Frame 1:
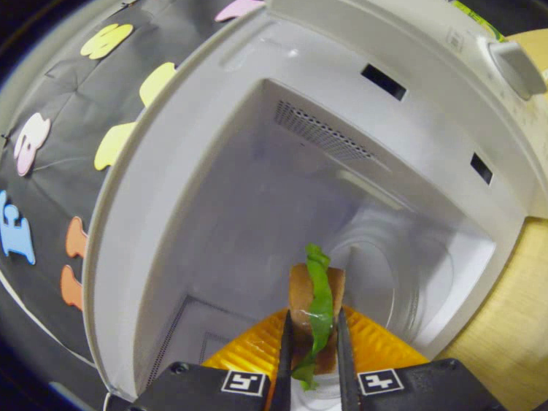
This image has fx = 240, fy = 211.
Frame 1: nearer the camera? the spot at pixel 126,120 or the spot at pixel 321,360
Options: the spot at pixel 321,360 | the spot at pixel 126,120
the spot at pixel 321,360
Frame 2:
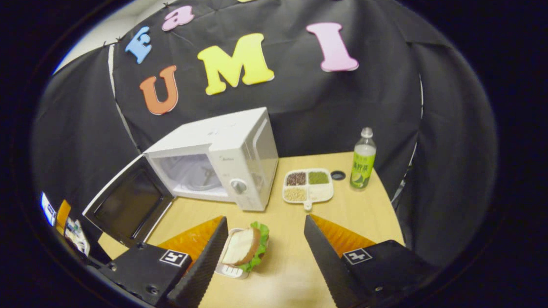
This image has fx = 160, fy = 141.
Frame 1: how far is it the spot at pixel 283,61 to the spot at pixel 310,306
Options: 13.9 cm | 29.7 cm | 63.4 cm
13.9 cm
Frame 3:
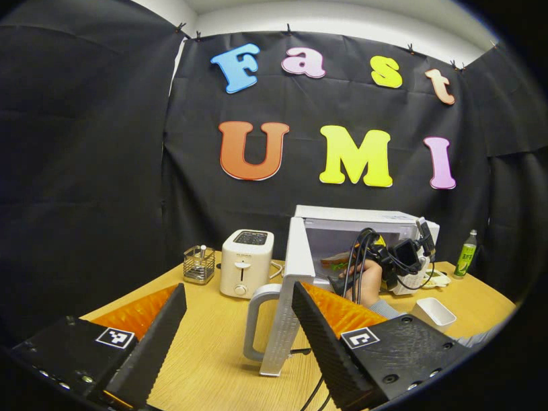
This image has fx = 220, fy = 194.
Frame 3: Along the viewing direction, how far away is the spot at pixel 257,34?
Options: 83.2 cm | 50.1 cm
83.2 cm
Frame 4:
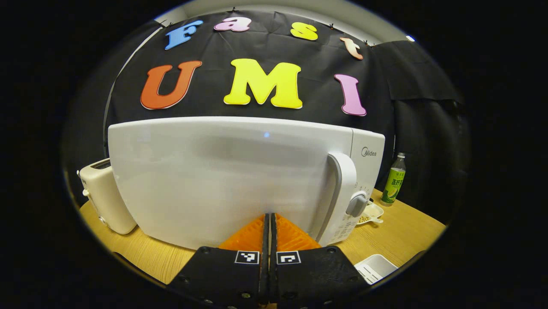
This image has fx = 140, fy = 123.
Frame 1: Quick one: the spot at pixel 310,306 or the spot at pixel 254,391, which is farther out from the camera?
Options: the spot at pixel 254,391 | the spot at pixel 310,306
the spot at pixel 310,306
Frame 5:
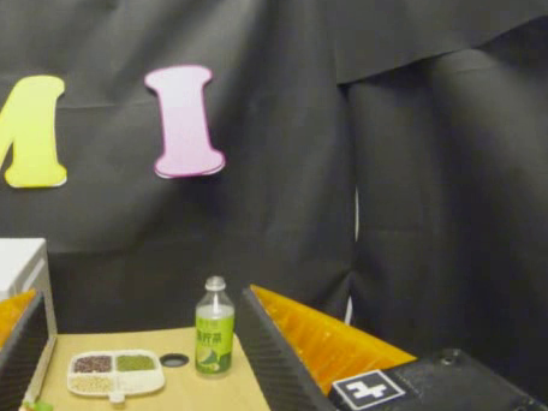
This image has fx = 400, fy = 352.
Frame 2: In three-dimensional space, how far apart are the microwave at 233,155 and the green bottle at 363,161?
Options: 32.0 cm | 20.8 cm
32.0 cm
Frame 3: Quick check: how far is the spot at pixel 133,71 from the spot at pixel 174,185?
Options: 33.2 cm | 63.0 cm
63.0 cm
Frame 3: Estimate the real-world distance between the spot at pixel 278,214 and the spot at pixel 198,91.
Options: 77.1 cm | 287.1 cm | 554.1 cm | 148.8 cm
77.1 cm
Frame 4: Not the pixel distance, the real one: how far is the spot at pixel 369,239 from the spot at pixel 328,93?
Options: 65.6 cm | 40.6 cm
65.6 cm
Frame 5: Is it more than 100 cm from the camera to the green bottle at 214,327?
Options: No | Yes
No
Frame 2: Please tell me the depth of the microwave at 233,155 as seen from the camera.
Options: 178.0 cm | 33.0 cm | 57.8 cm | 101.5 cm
33.0 cm
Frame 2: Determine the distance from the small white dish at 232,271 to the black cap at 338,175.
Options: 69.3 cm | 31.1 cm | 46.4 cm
46.4 cm
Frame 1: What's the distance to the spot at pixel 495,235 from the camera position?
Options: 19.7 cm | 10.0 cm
10.0 cm
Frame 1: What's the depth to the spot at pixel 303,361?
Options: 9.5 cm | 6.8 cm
9.5 cm
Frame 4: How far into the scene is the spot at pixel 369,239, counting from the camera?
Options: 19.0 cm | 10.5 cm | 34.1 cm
19.0 cm
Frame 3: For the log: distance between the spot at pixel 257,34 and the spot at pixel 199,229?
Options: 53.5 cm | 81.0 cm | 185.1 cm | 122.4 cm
122.4 cm
